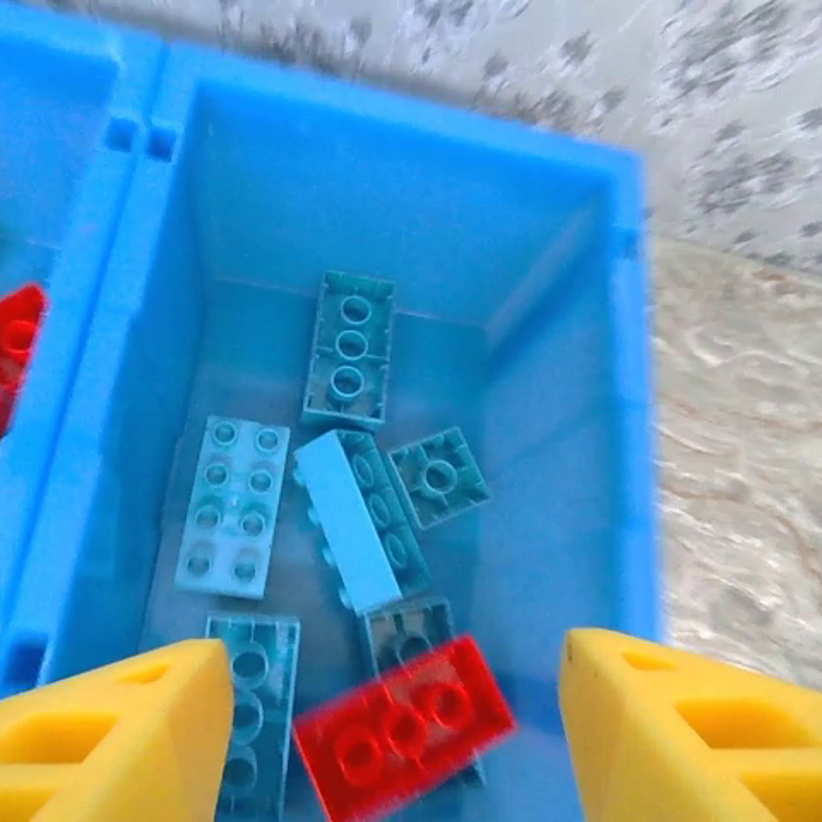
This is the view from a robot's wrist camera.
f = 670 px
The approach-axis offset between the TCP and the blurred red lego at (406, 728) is 0.078m.
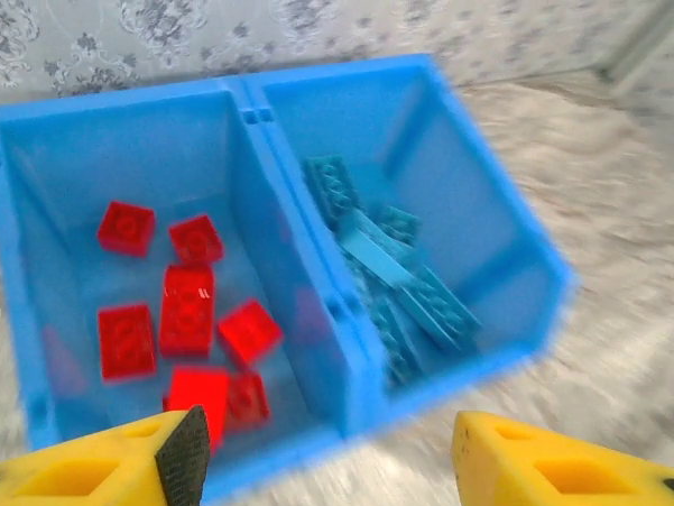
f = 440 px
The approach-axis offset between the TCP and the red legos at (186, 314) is 0.172m.
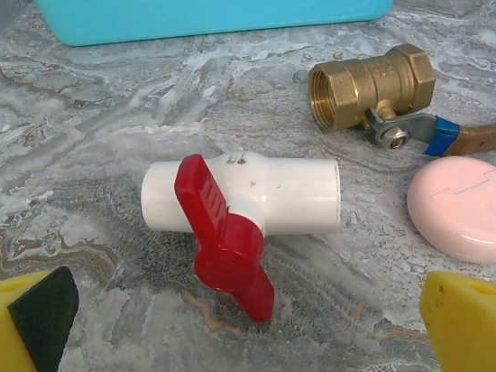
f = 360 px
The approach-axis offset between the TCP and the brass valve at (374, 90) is 0.105m.
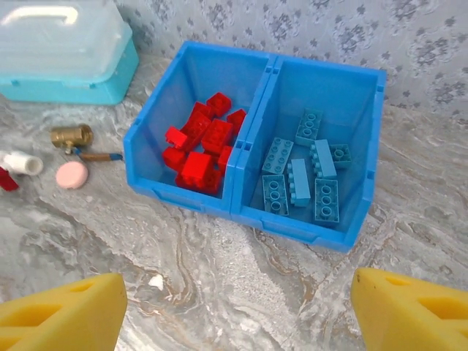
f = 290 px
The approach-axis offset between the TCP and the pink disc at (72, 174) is 0.344m.
